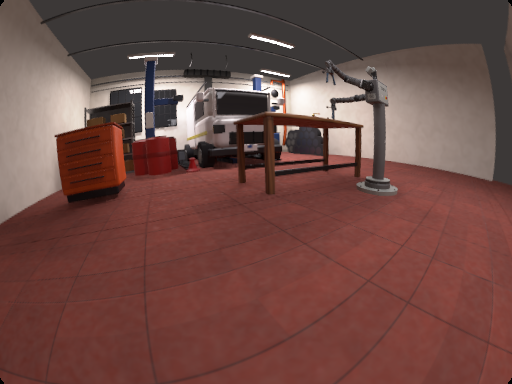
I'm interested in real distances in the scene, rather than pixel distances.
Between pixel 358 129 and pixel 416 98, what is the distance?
14.546 feet

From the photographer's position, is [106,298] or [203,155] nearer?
[106,298]

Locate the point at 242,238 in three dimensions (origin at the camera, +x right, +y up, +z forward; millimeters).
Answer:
(-80, -275, 1103)

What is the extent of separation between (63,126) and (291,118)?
6.169 m

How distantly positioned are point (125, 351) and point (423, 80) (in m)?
7.782

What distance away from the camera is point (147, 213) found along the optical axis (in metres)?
1.537

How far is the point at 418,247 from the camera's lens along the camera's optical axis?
0.783m

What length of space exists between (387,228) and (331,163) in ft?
12.543

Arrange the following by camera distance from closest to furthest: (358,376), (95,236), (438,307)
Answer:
(358,376) < (438,307) < (95,236)

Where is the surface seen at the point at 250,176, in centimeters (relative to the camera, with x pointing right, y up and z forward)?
(-9.0, 25.2, 309.5)

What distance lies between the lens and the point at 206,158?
432.1 cm

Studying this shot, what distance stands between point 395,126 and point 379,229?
6.219m

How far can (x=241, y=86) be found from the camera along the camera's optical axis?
8.185 m

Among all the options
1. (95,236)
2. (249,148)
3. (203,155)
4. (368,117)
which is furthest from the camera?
(368,117)

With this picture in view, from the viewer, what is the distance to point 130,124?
453.8cm

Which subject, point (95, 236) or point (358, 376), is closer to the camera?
point (358, 376)

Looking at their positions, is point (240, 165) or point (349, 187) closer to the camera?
point (349, 187)

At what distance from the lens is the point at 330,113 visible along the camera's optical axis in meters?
7.570

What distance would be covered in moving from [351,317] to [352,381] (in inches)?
9.53

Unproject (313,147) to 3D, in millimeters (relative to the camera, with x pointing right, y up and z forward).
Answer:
(2319, 1795, 7313)

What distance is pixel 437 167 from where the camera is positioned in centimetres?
400.1

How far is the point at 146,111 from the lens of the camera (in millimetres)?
4305

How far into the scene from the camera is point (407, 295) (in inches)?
19.79
